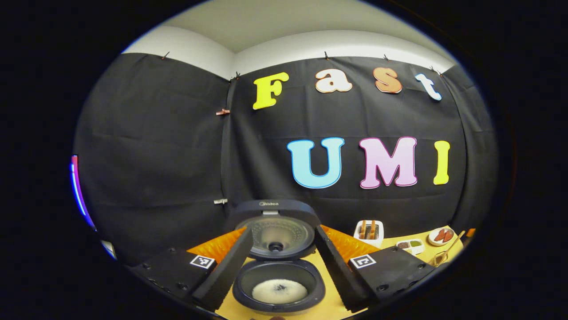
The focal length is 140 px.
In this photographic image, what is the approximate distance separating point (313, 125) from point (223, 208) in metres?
0.860

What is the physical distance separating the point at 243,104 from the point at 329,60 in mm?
765

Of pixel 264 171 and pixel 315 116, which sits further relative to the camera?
pixel 264 171

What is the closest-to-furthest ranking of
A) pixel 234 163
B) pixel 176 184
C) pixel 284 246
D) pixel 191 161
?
1. pixel 284 246
2. pixel 176 184
3. pixel 191 161
4. pixel 234 163

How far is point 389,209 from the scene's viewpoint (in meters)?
0.578

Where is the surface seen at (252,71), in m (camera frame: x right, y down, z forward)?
(-0.270, -0.905, 0.971)

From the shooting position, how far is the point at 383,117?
615 millimetres

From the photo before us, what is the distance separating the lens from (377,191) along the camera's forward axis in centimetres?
62.1

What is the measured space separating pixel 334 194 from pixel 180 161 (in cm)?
89.6

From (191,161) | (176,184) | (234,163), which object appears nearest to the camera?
(176,184)

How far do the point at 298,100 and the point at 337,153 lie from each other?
44.3 centimetres

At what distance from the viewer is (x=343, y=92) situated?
0.711 metres

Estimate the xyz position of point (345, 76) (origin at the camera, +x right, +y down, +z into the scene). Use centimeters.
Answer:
(40.1, -63.9, 69.2)

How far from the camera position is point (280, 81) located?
88.0 cm

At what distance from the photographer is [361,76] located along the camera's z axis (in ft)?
2.147

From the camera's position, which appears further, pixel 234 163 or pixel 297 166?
pixel 234 163

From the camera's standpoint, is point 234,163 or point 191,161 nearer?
point 191,161

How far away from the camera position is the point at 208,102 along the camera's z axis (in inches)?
33.67

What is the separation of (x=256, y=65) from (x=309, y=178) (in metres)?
1.164

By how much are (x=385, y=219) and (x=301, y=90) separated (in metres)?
1.036

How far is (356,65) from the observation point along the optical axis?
657 mm

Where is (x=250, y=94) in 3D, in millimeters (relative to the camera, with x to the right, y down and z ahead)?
(-254, -599, 962)

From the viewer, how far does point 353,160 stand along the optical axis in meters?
0.690
